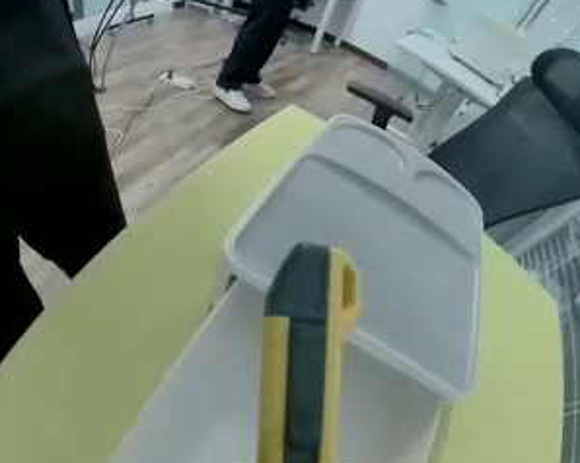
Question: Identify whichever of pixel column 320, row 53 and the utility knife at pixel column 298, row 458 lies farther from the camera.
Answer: pixel column 320, row 53

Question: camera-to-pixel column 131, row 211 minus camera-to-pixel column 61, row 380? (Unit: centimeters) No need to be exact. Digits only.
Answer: 105

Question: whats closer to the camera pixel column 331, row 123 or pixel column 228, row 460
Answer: pixel column 228, row 460

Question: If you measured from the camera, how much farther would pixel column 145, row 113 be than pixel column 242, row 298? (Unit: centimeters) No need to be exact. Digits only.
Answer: 149

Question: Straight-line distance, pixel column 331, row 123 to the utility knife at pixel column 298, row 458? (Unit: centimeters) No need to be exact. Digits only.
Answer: 31

